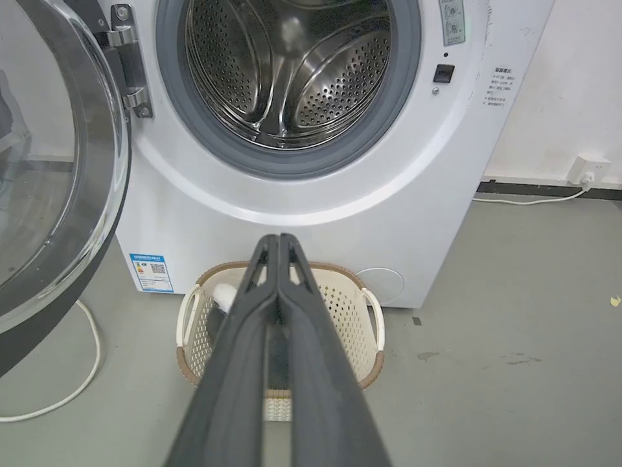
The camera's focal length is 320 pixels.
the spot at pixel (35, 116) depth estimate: 11.2 inches
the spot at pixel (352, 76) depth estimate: 28.4 inches
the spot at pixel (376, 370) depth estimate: 16.7 inches
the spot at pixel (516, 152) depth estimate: 41.6 inches
